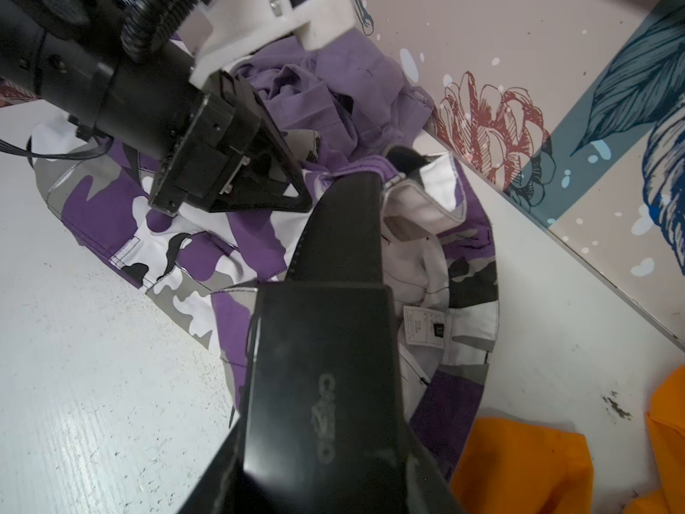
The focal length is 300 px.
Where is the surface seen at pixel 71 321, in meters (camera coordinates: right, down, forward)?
(-0.277, 0.062, 0.284)

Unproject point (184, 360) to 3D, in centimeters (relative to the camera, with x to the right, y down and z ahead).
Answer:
(-15.9, 9.6, 28.7)

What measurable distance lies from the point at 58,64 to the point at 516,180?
1.889 feet

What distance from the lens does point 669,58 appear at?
35.4 centimetres

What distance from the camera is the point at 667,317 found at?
0.439m

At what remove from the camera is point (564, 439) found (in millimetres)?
304

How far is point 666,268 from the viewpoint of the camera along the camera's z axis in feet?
1.385

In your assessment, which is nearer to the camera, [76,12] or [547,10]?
[76,12]

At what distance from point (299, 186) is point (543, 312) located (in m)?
0.356

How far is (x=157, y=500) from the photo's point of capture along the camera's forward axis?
23.0 cm

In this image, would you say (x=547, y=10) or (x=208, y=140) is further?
(x=547, y=10)

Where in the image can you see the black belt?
[339,233]

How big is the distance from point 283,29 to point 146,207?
30.0 centimetres

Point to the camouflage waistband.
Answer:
(426, 200)

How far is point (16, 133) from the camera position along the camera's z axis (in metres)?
0.393

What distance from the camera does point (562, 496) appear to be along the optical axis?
27.5cm

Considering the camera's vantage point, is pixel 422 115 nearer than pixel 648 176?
No

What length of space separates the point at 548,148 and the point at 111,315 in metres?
0.613

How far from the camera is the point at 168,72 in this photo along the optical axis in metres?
0.143
